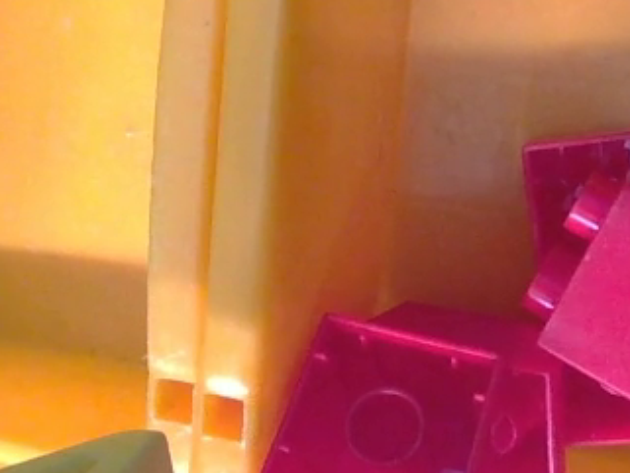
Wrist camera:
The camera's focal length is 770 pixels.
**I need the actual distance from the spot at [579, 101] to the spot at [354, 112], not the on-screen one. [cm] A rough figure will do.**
About 6 cm.

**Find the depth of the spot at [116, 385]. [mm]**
About 208 mm.

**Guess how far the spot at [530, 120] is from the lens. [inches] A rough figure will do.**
About 7 in.

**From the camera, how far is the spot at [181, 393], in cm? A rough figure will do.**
About 12 cm.

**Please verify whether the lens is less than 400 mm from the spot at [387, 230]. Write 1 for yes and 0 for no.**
1

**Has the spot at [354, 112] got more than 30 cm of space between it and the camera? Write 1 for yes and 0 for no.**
0

